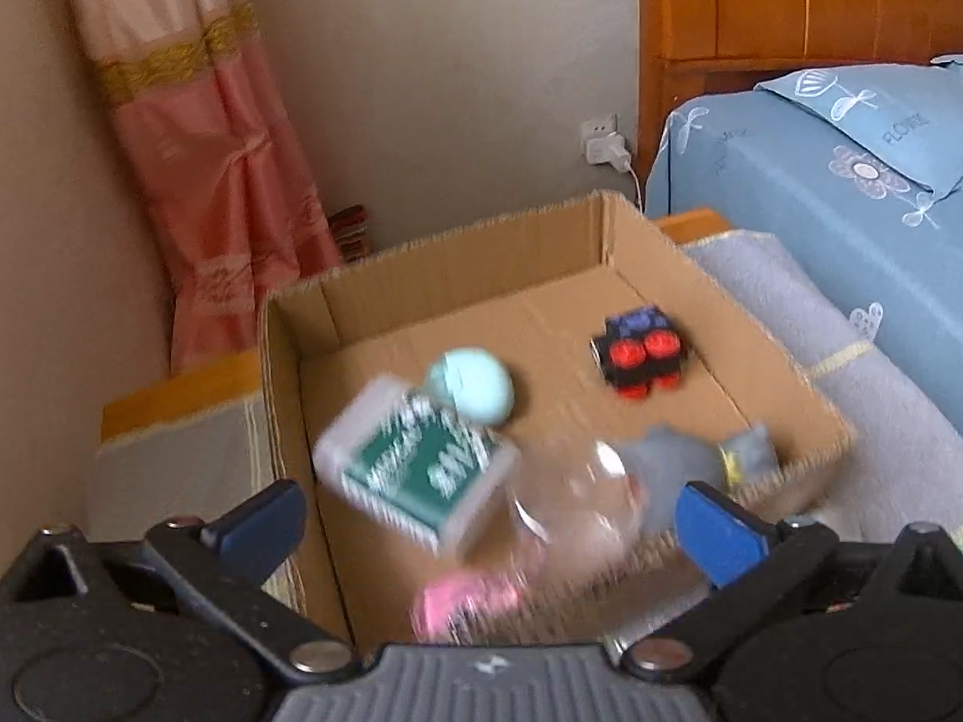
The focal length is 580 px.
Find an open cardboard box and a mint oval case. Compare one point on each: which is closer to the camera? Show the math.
Open cardboard box: pixel (467, 263), depth ≈ 39.1 cm
Mint oval case: pixel (471, 383), depth ≈ 32.7 cm
Compare the depths: 32.7 < 39.1
Closer: mint oval case
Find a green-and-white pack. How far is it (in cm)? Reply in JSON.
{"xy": [417, 469], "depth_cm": 25.9}
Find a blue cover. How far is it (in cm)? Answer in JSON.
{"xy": [887, 232], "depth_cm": 64.7}
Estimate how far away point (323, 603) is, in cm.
22.4
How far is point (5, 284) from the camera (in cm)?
35.2
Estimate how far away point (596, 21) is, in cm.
102.3
